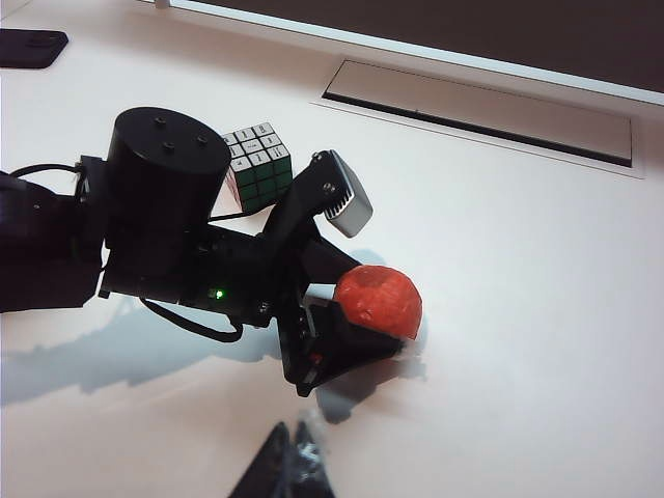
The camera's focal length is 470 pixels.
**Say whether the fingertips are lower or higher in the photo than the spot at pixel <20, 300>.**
Lower.

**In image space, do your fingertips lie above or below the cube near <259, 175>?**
Below.

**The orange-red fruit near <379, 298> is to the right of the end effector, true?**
yep

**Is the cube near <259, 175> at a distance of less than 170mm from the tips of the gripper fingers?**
nope

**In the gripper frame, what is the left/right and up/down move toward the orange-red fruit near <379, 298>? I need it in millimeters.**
34mm to the right and 123mm down.

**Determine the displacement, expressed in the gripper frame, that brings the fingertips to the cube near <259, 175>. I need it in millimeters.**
73mm to the left, 95mm down and 354mm forward.

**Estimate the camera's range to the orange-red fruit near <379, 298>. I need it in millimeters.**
Roughly 333mm.

